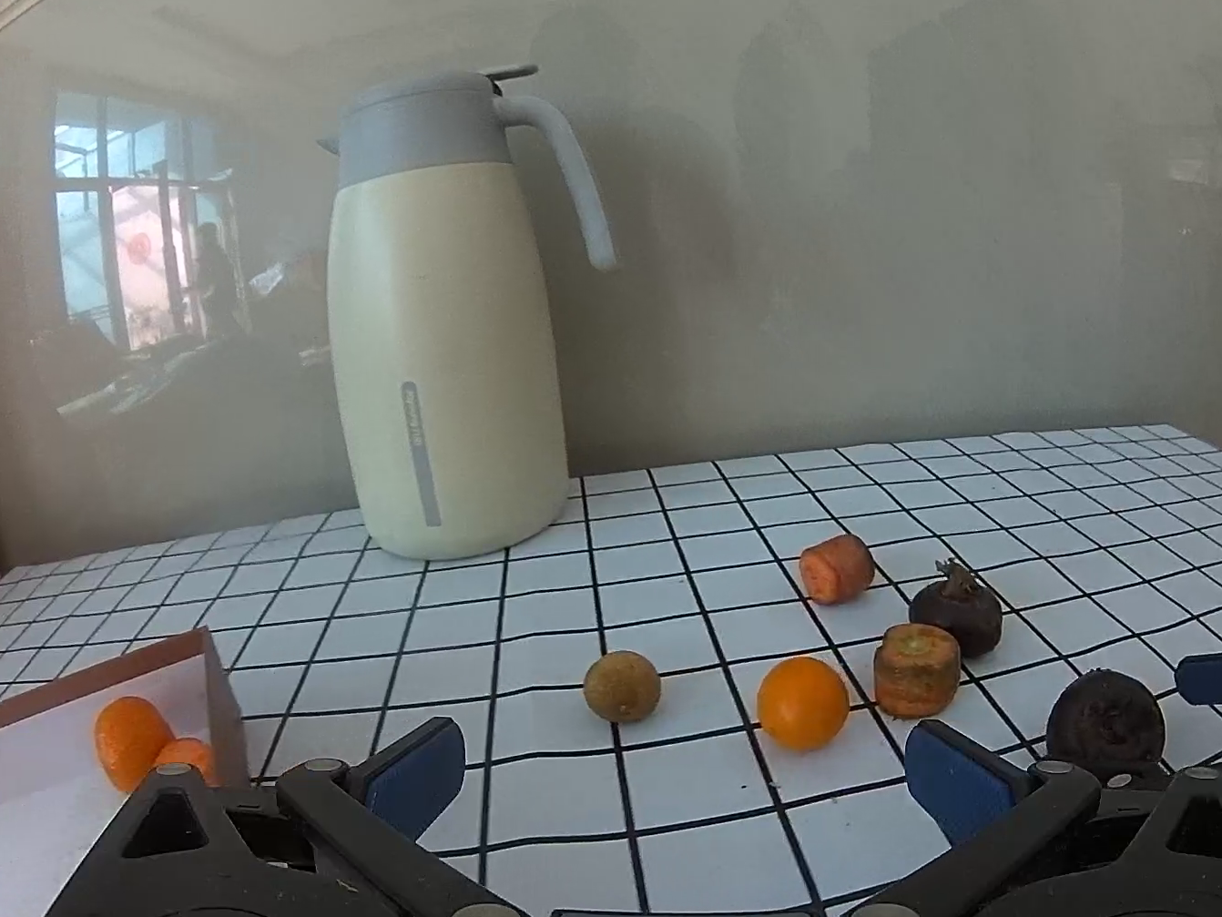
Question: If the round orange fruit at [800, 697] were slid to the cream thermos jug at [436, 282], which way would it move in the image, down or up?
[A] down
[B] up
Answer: B

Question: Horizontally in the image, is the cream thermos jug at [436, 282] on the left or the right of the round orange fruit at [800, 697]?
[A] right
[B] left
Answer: B

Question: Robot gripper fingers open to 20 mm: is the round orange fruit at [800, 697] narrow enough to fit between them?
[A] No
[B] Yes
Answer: A

